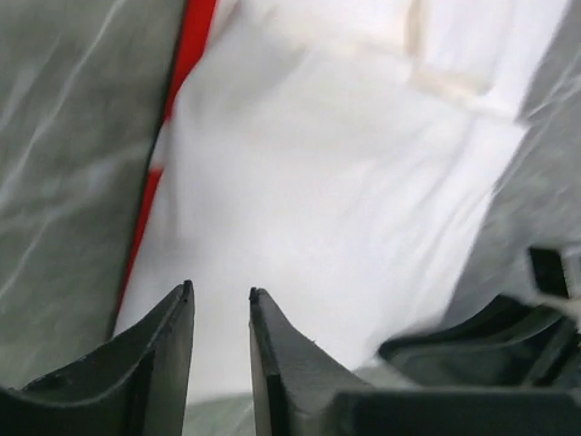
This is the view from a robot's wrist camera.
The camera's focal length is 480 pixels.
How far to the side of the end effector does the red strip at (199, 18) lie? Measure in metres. 0.011 m left
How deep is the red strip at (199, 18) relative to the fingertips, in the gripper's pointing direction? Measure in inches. about 3.9 in
